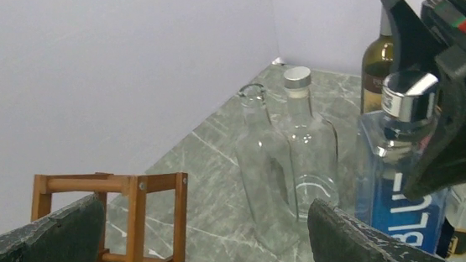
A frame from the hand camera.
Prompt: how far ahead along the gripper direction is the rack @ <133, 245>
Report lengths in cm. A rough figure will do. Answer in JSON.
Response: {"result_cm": 7}

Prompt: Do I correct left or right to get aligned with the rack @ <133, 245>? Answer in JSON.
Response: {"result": "left"}

